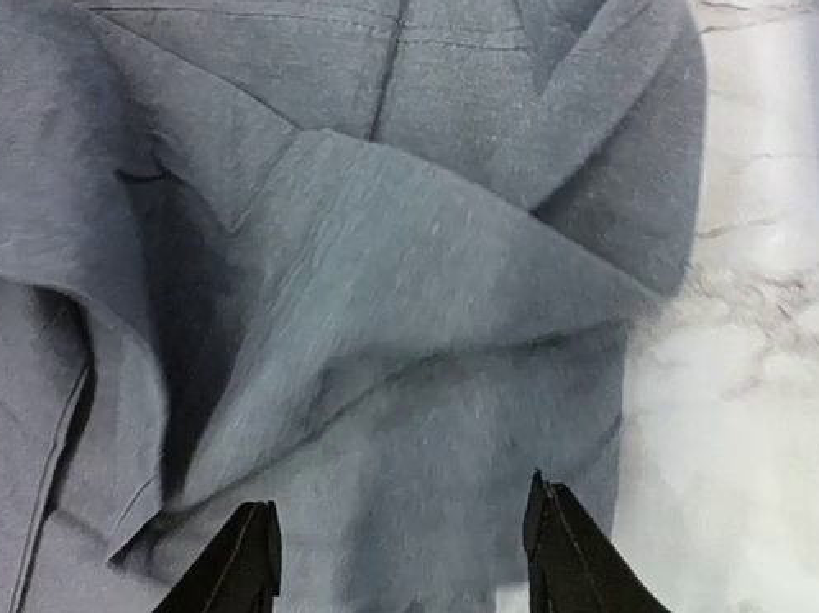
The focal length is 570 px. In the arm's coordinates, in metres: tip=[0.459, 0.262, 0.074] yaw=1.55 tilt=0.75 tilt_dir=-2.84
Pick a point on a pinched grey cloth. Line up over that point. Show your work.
Pinched grey cloth: pixel (294, 190)
Where the gripper would land: (444, 480)
Gap right in the image ≈ -0.044 m
Gap up in the image ≈ 0.086 m
Image right, in the arm's axes = (cos(yaw), sin(yaw)) = (cos(1.55), sin(1.55)) = (0.021, 1.000)
Image up, in the arm's axes = (-sin(yaw), cos(yaw)) = (-1.000, 0.021)
Move = gap right × image right + gap up × image up = -0.044 × (0.021, 1.000) + 0.086 × (-1.000, 0.021) = (-0.087, -0.042) m
Goal = tip + move = (0.459, 0.262) + (-0.087, -0.042) = (0.372, 0.220) m
Length of the move = √((-0.087)² + (-0.042)²) = 0.097 m
Lined up already (within 0.02 m)? 0.097 ≥ 0.02, so no
